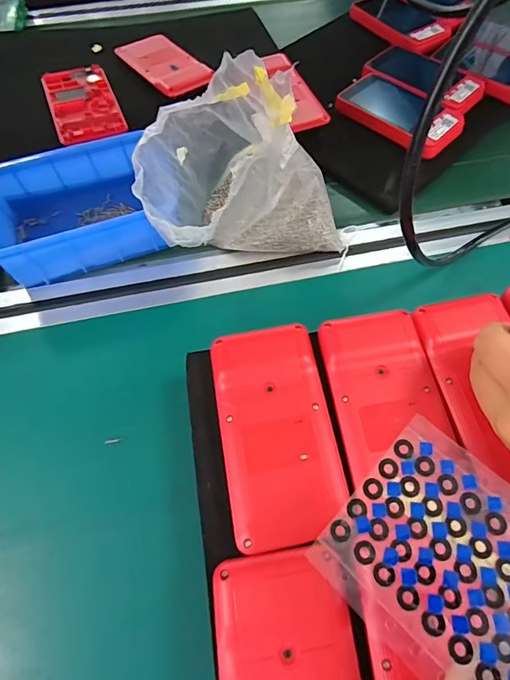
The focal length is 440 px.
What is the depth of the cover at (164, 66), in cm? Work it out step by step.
Edges: (114, 49), (213, 74)
Actual span ≈ 11.0 cm
Span in the image = √((213 - 114)² + (74 - 49)²) = 102 px
Distance from the camera = focal length · actual span / span in the image = 440 · 11.0 / 102 = 47.5 cm
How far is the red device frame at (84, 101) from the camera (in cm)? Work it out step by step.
Edges: (73, 69), (95, 140)
Actual span ≈ 7.4 cm
Span in the image = √((95 - 73)² + (140 - 69)²) = 74 px
Distance from the camera = focal length · actual span / span in the image = 440 · 7.4 / 74 = 44.0 cm
